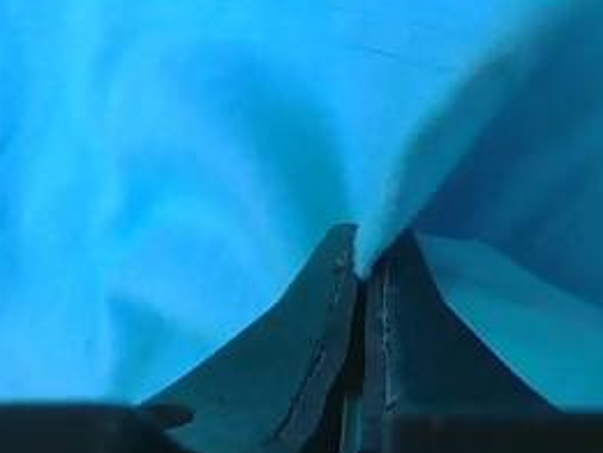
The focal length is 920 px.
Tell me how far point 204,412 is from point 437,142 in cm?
10.6

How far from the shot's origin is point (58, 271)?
22.5cm

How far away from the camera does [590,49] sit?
0.535 feet

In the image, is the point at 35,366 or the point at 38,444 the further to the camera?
the point at 35,366

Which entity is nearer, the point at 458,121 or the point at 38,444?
the point at 38,444

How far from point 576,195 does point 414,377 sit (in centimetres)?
10.0

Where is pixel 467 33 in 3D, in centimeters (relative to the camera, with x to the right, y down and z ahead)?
(3.1, -3.6, 16.5)

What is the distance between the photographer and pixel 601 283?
175 mm

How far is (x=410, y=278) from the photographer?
0.115 metres

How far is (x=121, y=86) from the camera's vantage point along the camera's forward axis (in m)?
0.199

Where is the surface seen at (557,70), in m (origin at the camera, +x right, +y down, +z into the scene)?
(0.048, -0.029, 0.166)

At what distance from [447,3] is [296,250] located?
58 millimetres

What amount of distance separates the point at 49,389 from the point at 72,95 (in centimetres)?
7.4

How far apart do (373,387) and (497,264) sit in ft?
0.321

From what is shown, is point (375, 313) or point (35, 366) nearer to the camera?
point (375, 313)

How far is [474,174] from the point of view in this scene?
0.580ft

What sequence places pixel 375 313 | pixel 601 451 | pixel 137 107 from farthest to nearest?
pixel 137 107 > pixel 375 313 > pixel 601 451

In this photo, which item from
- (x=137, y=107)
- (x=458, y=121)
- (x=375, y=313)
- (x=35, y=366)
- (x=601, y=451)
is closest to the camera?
(x=601, y=451)

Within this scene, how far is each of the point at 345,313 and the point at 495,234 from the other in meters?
0.083

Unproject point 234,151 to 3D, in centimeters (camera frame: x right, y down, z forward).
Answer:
(-1.3, -1.6, 18.8)

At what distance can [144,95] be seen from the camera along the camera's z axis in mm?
195

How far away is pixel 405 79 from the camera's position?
0.563 ft

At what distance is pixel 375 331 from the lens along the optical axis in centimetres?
9.9
